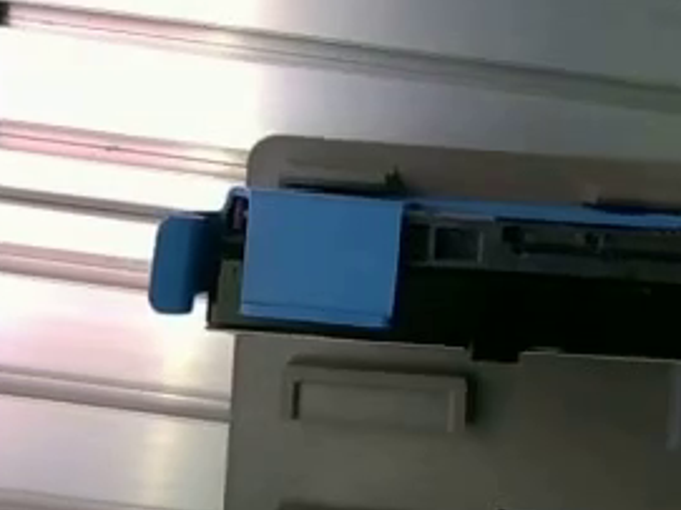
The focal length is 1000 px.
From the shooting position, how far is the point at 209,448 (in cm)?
33.9

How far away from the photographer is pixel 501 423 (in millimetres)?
320

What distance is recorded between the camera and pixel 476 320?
0.566 feet

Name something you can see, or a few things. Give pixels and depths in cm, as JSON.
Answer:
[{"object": "stand", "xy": [508, 413], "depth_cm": 31.9}]

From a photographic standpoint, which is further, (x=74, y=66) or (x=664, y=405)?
(x=74, y=66)

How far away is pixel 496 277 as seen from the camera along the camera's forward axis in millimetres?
172

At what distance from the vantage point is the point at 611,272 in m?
0.169

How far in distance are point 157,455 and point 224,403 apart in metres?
0.028

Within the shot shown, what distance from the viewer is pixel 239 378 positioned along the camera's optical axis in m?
0.329

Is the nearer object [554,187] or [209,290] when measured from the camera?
[209,290]

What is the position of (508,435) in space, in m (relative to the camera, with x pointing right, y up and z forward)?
(0.054, -0.058, 0.320)

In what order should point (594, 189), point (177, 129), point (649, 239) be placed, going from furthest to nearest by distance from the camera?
1. point (177, 129)
2. point (594, 189)
3. point (649, 239)

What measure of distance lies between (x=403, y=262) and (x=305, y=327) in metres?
0.020

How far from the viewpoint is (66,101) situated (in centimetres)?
33.7

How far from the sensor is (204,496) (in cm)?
34.1

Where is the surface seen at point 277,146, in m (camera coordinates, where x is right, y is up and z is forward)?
(-0.020, 0.035, 0.325)

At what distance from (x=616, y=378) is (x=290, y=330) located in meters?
0.170
